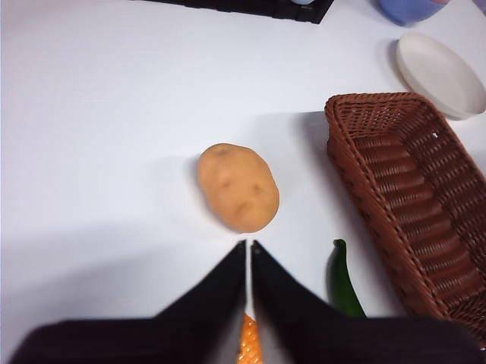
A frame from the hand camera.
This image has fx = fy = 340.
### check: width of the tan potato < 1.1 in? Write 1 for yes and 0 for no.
0

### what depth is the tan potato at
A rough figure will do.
12 in

